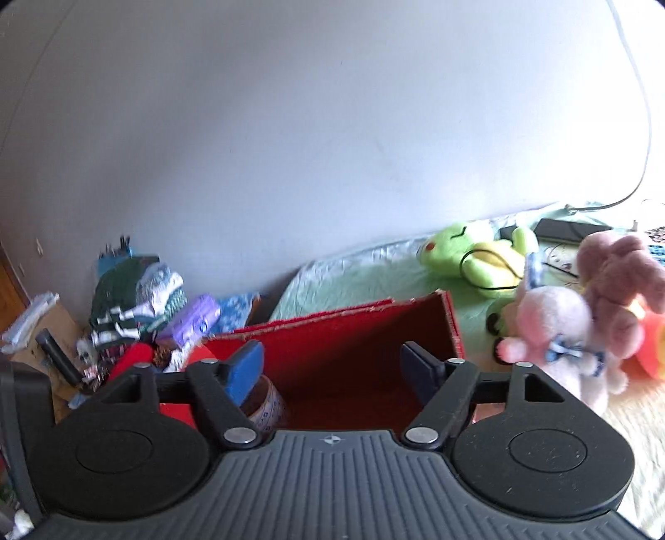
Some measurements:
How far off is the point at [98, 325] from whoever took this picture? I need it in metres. 0.646 metres, roughly.
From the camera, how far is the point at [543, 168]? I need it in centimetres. 53.9 centimetres from the camera.
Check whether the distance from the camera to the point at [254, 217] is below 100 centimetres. yes
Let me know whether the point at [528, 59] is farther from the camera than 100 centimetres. no
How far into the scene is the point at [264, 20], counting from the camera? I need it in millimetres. Somewhere near 502 millimetres.
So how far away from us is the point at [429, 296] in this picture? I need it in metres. 0.281 metres, roughly.
